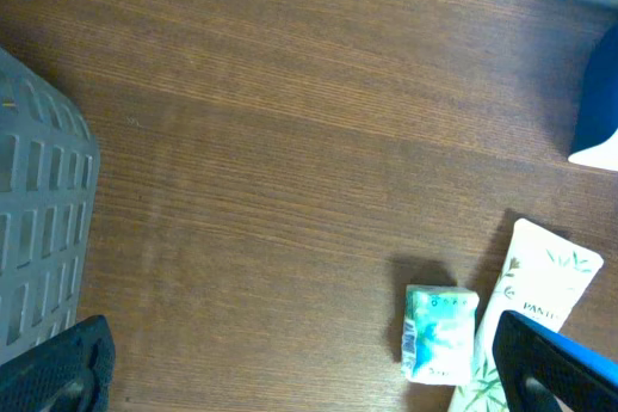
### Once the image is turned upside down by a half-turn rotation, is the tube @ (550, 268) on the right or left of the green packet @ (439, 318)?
left

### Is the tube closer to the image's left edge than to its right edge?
no

